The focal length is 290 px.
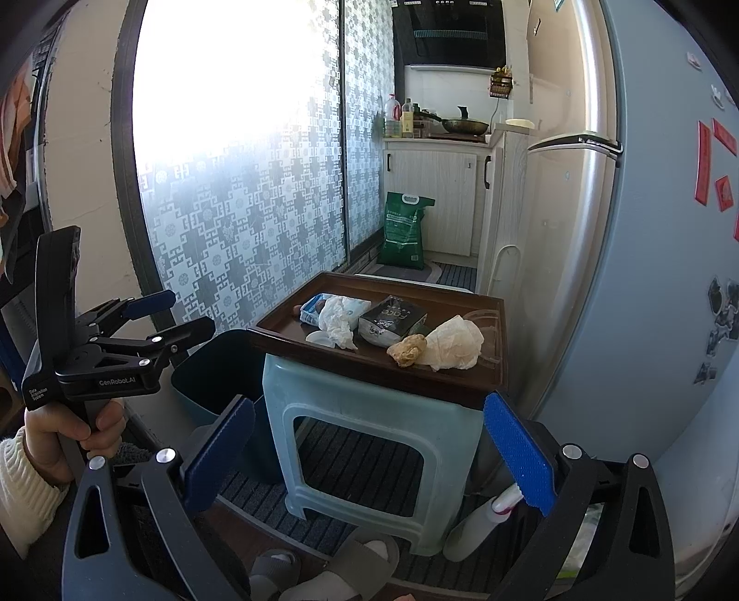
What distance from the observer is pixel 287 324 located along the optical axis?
0.339 m

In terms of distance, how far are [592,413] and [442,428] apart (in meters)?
0.254

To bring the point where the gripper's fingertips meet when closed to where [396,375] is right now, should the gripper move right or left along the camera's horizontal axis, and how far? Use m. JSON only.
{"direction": "right", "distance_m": 0.024}

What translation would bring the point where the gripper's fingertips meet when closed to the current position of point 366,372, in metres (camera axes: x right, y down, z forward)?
(-0.004, 0.020, 0.132)

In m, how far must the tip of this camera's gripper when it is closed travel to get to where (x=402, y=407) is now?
0.142

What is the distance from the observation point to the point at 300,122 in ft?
2.535

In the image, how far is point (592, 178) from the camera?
18.2cm

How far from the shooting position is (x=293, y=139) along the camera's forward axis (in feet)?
2.528

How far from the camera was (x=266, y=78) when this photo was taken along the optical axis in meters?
0.566

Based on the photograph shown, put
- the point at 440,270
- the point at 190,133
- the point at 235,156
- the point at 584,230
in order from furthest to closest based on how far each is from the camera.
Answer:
the point at 440,270 → the point at 235,156 → the point at 190,133 → the point at 584,230

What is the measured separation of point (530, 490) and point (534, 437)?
0.019 m

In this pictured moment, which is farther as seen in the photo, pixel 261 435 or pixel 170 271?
pixel 170 271

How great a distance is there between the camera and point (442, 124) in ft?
4.827

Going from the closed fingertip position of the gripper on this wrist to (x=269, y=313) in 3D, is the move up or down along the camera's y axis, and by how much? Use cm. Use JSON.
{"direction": "up", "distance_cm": 3.4}

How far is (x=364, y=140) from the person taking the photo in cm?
131.5

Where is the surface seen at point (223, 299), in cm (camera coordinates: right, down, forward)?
(-37.8, -3.1, 67.2)

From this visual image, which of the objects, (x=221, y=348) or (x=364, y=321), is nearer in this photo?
(x=364, y=321)

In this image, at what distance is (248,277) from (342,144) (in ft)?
2.383

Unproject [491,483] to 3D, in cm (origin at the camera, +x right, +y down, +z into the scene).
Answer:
(25.3, 35.3, 46.7)

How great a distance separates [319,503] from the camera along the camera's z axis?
39.7 centimetres

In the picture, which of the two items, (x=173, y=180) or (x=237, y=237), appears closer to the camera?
(x=173, y=180)

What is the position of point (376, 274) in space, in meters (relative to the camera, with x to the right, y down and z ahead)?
(0.042, -0.198, 1.499)

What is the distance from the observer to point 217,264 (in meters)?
0.630

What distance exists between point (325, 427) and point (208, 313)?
1.386 feet

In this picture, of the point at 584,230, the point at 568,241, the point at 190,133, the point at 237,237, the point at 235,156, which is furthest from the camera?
the point at 237,237

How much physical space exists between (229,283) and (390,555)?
28.91 inches

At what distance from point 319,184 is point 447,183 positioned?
30.45 inches
